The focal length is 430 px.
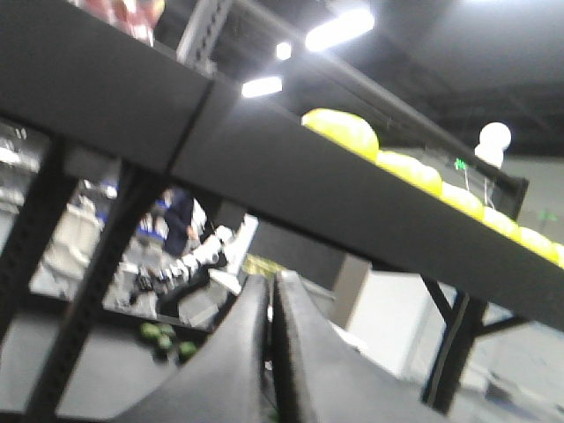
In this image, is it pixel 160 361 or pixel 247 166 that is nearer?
pixel 247 166

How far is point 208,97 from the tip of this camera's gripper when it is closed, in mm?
293

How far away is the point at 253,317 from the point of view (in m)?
0.09

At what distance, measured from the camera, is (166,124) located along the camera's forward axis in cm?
37.6

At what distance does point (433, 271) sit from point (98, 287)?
0.55 meters

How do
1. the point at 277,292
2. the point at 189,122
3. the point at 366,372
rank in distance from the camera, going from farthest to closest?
the point at 189,122, the point at 277,292, the point at 366,372

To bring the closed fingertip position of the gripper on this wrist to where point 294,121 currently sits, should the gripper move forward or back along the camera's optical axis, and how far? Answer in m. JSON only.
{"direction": "forward", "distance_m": 0.274}

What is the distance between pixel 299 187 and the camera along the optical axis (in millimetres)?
449

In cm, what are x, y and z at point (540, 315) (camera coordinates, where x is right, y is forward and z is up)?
(44.9, 73.0, -20.2)

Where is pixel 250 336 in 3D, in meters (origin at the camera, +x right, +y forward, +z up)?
(-0.004, 0.084, -0.027)

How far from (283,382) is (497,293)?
65.7 cm

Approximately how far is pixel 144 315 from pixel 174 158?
1.14 metres

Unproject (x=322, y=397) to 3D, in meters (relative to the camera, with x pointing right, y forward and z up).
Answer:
(0.008, 0.063, -0.029)

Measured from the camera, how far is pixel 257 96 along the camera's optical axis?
1.161 feet

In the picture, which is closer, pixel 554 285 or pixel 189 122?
pixel 189 122

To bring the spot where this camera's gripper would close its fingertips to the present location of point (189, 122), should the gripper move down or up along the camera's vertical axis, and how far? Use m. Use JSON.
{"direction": "up", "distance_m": 0.094}

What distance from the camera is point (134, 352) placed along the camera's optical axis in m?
1.43

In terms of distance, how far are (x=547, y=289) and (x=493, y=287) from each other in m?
0.15

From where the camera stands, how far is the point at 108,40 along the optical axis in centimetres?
34.0

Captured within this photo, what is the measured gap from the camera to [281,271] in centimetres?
11.6

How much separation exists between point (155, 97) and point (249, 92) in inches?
3.20

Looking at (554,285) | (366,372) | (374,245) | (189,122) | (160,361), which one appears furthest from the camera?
(160,361)

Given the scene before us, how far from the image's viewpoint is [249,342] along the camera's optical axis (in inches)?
3.21

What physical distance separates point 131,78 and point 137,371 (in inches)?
45.86

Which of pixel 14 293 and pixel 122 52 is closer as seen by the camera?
pixel 122 52

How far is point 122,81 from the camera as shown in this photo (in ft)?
1.16

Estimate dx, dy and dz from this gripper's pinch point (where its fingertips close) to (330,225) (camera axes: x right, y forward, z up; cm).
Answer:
(6.5, 35.7, -0.4)
